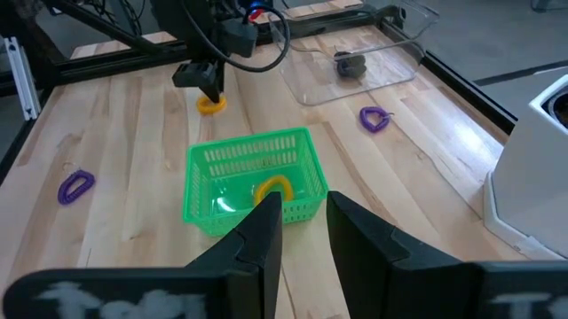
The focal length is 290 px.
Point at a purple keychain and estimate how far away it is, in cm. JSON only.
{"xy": [367, 110], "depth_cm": 46.4}
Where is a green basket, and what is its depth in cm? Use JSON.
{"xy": [232, 164], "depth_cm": 38.3}
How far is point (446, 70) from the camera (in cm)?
50.7
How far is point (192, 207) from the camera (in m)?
0.310
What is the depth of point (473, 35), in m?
2.449
